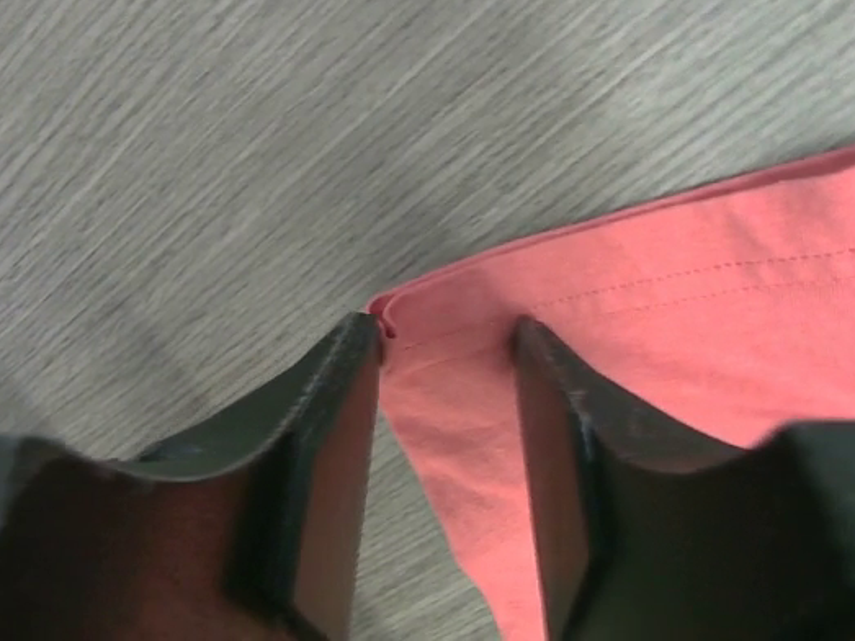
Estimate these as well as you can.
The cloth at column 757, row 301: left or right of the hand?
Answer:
right
